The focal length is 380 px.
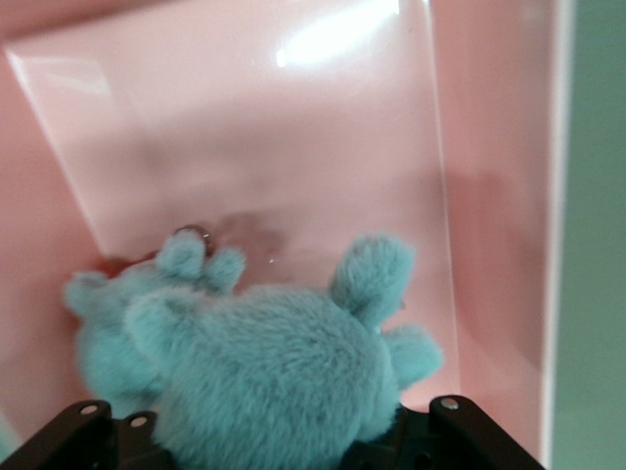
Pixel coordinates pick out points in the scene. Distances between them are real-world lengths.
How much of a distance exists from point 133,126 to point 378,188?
14.3cm

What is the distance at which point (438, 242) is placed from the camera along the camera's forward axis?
235 mm

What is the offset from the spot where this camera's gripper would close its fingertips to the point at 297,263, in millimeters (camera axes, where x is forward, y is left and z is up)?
(81, 1, 42)

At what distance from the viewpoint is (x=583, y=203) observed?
0.221 m

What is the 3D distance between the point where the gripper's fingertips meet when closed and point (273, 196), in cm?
10.5

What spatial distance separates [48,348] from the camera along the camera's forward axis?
20.0 centimetres

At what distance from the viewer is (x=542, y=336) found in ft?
0.538

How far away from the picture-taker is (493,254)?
0.179 meters

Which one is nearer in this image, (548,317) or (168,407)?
(168,407)

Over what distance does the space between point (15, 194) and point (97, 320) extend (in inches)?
3.06

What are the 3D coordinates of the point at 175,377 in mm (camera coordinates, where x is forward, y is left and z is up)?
(93, 35, -35)

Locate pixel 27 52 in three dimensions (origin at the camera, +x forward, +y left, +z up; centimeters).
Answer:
(19.5, 15.0, 9.6)

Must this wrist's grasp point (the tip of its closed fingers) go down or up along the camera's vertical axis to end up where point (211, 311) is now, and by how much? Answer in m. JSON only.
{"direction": "up", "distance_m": 0.039}

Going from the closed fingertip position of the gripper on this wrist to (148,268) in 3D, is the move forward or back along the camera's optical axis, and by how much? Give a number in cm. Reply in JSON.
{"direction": "forward", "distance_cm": 4.0}

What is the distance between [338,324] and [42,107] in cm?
21.4

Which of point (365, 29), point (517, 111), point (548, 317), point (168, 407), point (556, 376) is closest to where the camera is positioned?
point (168, 407)

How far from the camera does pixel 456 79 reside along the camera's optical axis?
172mm

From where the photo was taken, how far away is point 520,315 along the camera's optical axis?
6.59 inches

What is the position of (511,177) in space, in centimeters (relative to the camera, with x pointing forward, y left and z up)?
(14.8, -7.7, 2.3)

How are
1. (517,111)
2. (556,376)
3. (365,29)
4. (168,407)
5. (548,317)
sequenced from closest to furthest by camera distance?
(168,407) < (517,111) < (548,317) < (365,29) < (556,376)

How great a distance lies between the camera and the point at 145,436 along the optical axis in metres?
0.101

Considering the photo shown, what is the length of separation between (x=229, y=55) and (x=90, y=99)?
0.082 m

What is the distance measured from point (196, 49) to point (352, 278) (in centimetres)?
15.4

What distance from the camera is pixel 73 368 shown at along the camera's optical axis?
8.42 inches

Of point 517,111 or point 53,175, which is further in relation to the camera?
point 53,175

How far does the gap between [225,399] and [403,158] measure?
0.167 meters

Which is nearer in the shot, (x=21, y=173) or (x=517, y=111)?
(x=517, y=111)
